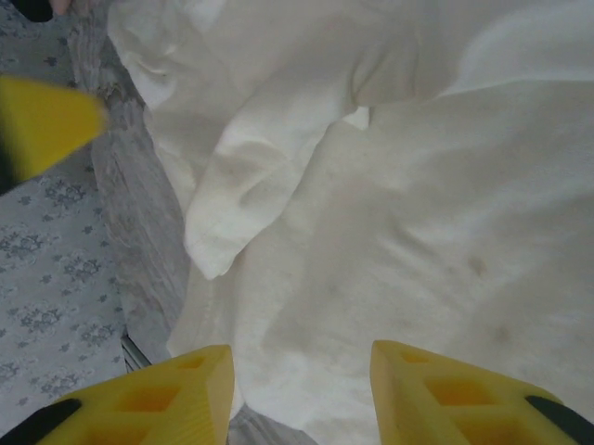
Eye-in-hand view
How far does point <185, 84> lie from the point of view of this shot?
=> Estimated at 22.4 centimeters.
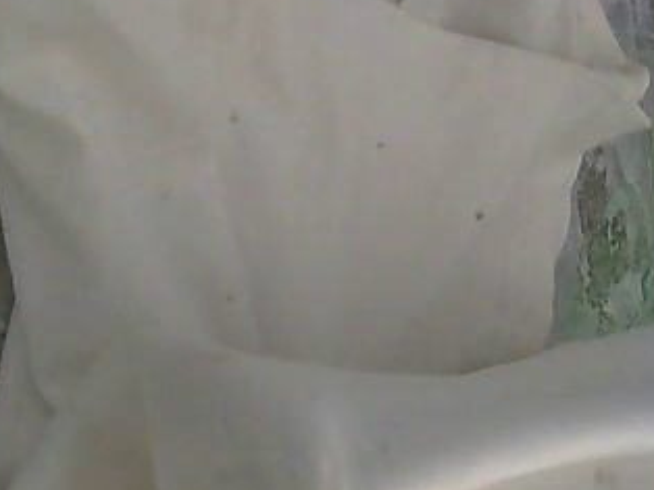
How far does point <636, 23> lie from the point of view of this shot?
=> Estimated at 36.7 centimeters.
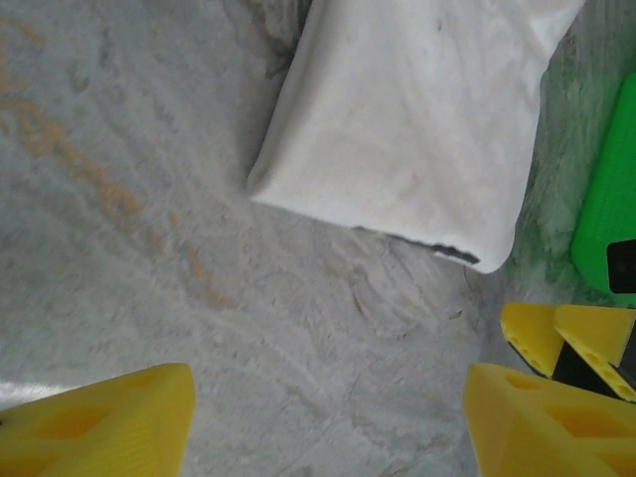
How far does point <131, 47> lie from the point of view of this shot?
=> Estimated at 10.9 centimeters.
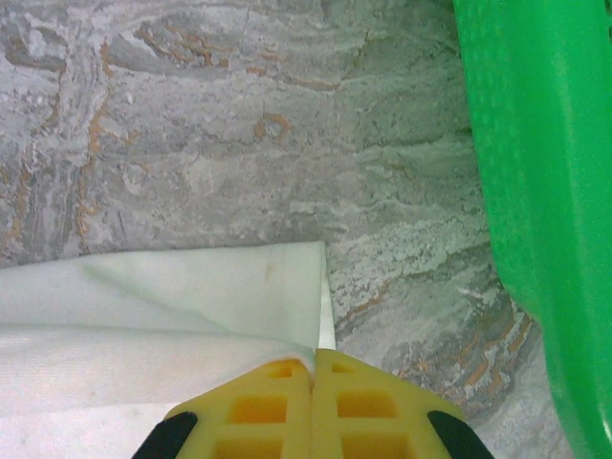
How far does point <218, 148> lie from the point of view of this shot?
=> Estimated at 15.8 centimeters.
